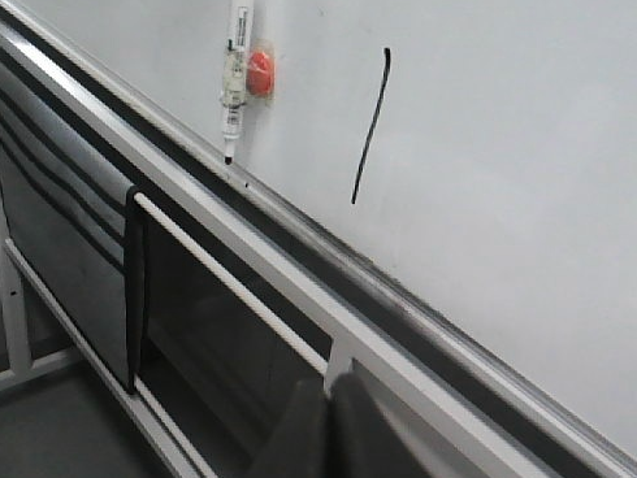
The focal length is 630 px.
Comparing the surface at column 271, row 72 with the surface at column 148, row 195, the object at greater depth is the surface at column 148, row 195.
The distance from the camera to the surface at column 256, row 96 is 439 mm.
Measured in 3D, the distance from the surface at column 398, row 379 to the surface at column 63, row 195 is 534 mm.
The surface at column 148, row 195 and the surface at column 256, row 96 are 232 mm apart.
